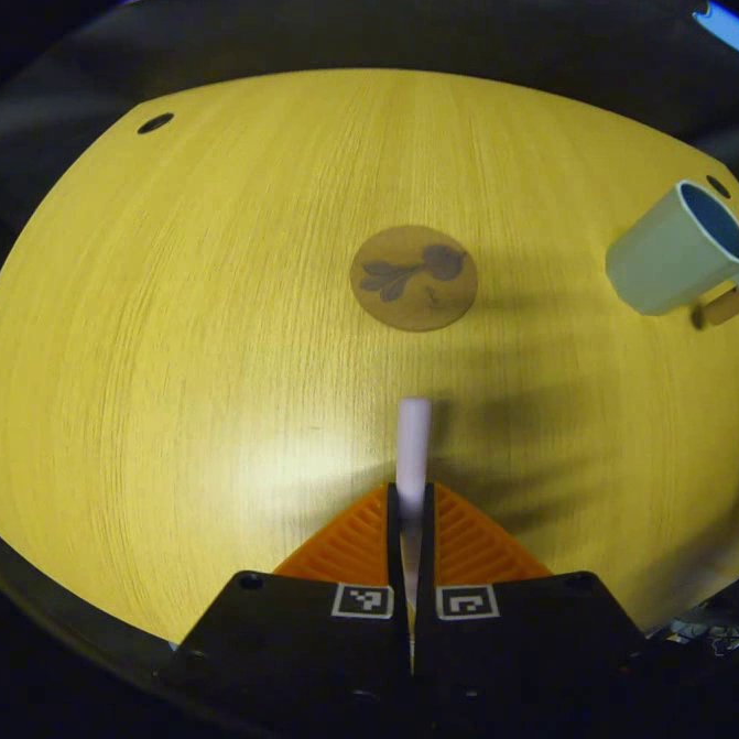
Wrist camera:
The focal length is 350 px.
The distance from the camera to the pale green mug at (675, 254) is 16.4 centimeters.
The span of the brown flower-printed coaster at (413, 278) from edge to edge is 7.6 centimeters.
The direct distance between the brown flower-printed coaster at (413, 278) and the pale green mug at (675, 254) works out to 16.4 centimeters.
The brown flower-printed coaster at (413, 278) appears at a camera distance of 20.5 centimeters.
